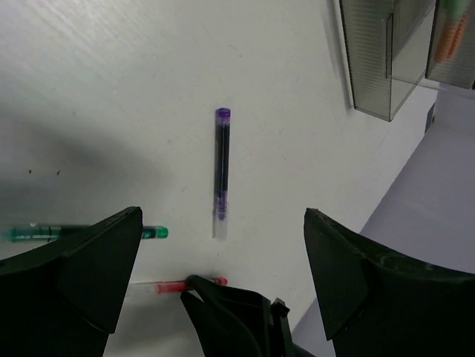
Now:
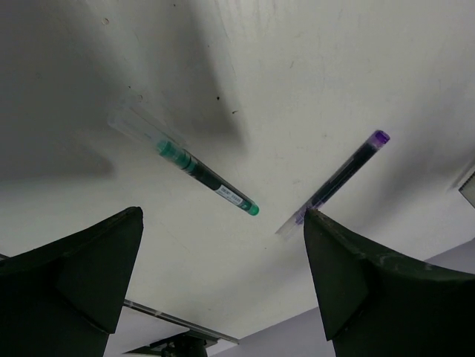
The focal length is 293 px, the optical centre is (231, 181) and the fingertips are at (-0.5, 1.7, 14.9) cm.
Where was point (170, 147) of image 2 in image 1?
[16, 232]
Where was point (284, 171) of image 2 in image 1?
[161, 188]
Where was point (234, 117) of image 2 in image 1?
[61, 175]
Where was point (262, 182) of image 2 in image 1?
[149, 207]
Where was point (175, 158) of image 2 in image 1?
[28, 237]
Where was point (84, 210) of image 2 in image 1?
out of view
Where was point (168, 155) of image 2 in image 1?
[20, 239]
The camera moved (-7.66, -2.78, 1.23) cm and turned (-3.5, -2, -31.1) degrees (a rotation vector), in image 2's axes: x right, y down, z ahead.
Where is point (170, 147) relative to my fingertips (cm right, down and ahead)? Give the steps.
Match in image 1: (16, 232)
Lens distortion: small
With the camera's turn undone = (16, 232) rotated by (3.5, 2, 31.1) degrees = (39, 101)
Disparity in x = 39 - 170 = -131 px
Pixels from centre = 39 - 231 = -192 px
Depth = (focal length * move right - pixels from centre * move ahead) / disparity = (293 * (-7.66) - (-192) * 1.23) / (-131) = (-2244.38 - (-236.16)) / (-131) = -2008.22 / (-131) = 15.3 cm
Right of the camera = (x - centre x) * depth / focal length = (170 - 231) * 15.3 / 293 = -3.2 cm
Down from the camera = (y - centre y) * depth / focal length = (147 - 181) * 15.3 / 293 = -1.8 cm
Offset = (right, down, depth) - fingertips = (-3.2, -1.8, 15.3) - (-0.5, 1.7, 14.9) = (-2.7, -3.5, 0.4) cm
If I closed now, would that point be between the fingertips? no
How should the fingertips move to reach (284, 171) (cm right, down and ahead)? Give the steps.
Match in image 1: (161, 188)
Lens distortion: small
With the camera's turn undone = (161, 188) rotated by (3.5, 2, 31.1) degrees = (182, 137)
Disparity in x = 182 - 284 = -102 px
Pixels from centre = 182 - 231 = -49 px
Depth = (focal length * move right - pixels from centre * move ahead) / disparity = (293 * (-7.66) - (-49) * 1.23) / (-102) = (-2244.38 - (-60.27)) / (-102) = -2184.11 / (-102) = 21.4 cm
Right of the camera = (x - centre x) * depth / focal length = (284 - 231) * 21.4 / 293 = 3.9 cm
Down from the camera = (y - centre y) * depth / focal length = (171 - 181) * 21.4 / 293 = -0.7 cm
Offset = (right, down, depth) - fingertips = (3.9, -0.7, 21.4) - (-0.5, 1.7, 14.9) = (4.4, -2.4, 6.5) cm
If I closed now, would that point be between the fingertips? no
